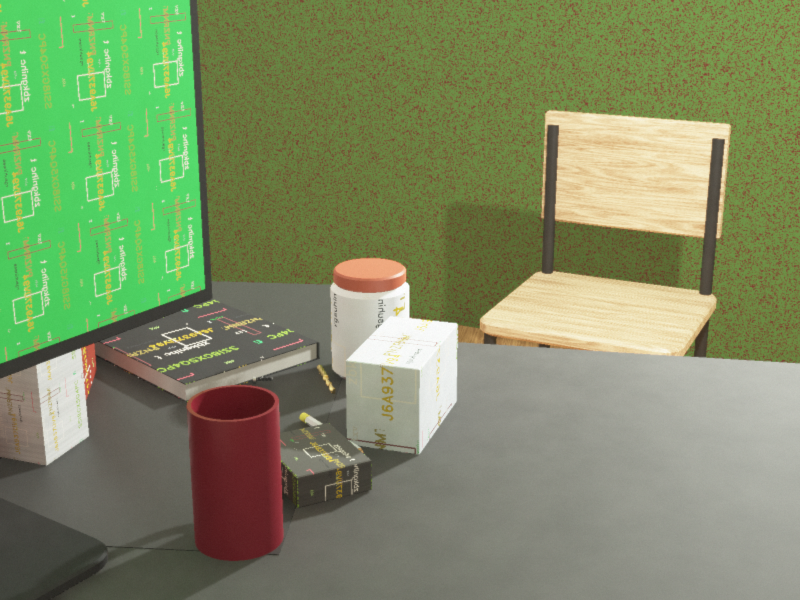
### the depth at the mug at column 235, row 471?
0.86 meters

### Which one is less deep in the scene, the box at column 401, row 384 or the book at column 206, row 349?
the box

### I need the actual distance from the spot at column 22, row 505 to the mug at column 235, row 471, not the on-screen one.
0.22 meters

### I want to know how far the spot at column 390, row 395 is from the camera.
1.05 meters

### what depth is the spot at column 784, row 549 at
0.90 meters

